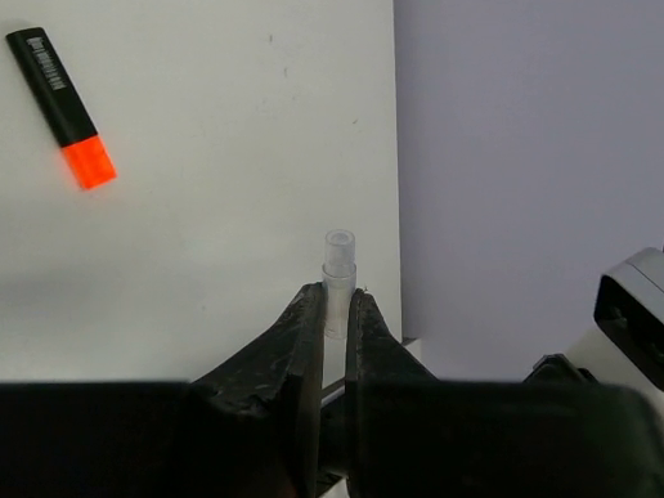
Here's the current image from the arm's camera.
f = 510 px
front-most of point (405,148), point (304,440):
point (304,440)
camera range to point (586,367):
21.1 cm
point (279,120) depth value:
53.9 cm
